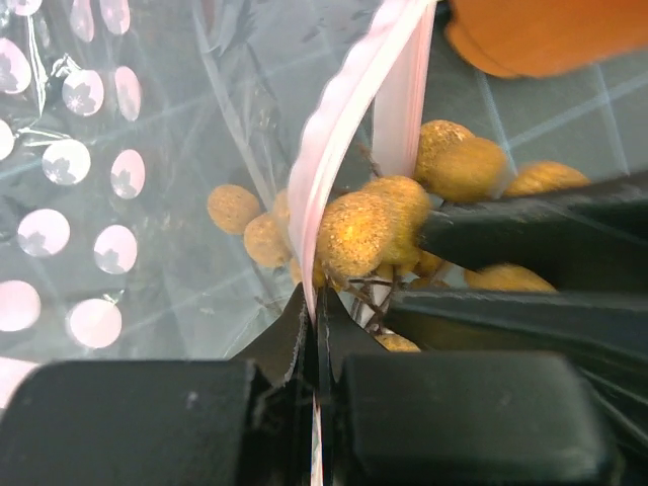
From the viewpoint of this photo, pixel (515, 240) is 9.8 centimetres away.
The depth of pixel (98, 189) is 23.1 centimetres.
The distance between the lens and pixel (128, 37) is 22.6 centimetres.
